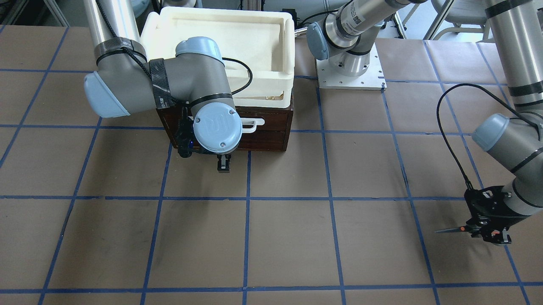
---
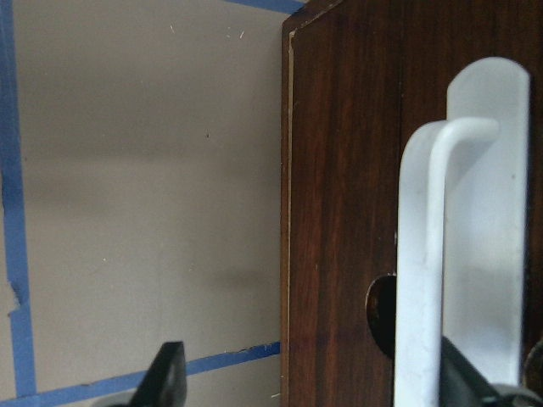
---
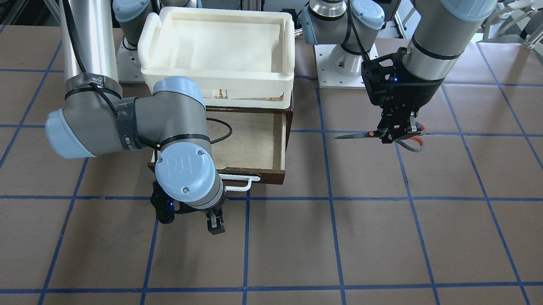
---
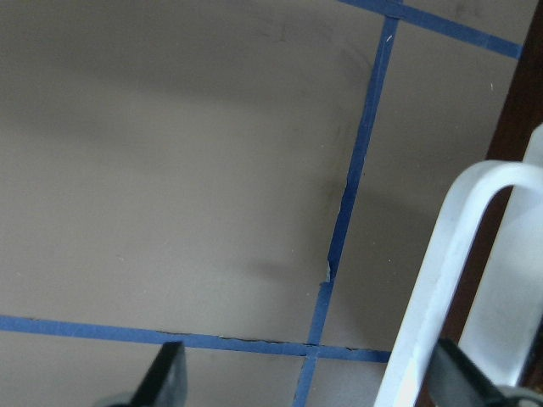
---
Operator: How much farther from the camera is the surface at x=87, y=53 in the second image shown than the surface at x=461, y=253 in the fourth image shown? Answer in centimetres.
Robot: 8.6cm
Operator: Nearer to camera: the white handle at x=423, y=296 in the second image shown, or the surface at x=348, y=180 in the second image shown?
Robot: the white handle at x=423, y=296 in the second image shown
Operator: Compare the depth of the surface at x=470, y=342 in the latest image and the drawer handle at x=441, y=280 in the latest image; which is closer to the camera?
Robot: the drawer handle at x=441, y=280 in the latest image
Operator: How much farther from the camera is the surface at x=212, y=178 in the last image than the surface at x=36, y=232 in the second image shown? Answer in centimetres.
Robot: 3.8cm
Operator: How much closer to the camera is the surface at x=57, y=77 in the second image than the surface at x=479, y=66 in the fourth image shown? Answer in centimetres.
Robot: 6.2cm
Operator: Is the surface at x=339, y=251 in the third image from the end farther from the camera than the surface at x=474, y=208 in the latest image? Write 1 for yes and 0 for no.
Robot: 1
